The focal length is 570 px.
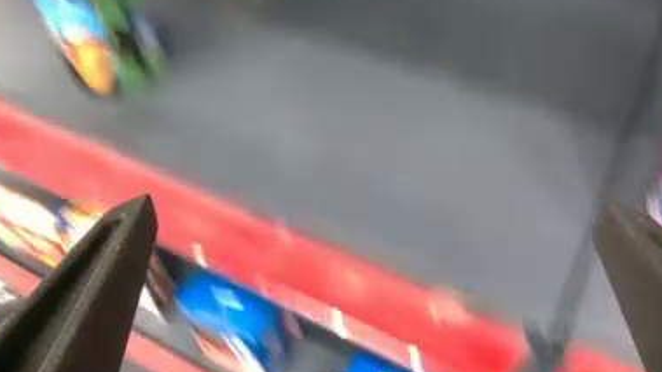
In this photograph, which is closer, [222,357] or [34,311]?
[34,311]

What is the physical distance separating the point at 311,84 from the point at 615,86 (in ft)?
0.672

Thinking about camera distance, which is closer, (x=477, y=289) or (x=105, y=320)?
(x=105, y=320)

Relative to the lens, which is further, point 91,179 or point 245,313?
point 245,313

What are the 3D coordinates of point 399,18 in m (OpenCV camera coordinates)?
(0.050, -0.122, 0.431)

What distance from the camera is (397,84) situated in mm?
389

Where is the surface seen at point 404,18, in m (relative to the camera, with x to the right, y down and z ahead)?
(0.054, -0.122, 0.431)

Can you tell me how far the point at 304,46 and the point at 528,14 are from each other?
17.0cm

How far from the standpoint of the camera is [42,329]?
8.7 centimetres

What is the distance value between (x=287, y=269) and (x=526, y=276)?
0.413ft

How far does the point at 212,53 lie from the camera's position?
0.406 meters

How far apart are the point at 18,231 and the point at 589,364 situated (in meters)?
0.708

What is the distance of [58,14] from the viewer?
337 millimetres

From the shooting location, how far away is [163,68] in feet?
1.300

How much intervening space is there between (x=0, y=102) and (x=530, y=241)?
0.342 m

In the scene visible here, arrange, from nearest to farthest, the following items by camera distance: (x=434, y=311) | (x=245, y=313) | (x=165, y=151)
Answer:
(x=434, y=311) < (x=165, y=151) < (x=245, y=313)

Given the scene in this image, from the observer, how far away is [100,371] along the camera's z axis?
0.093 metres

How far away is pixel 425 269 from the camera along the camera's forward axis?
301mm

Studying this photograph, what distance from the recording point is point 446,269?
301 mm

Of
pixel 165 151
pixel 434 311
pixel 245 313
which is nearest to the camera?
pixel 434 311

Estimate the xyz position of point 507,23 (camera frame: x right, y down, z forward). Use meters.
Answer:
(0.130, -0.119, 0.429)

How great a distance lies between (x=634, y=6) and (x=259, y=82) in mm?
290

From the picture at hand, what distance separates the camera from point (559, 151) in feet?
1.167
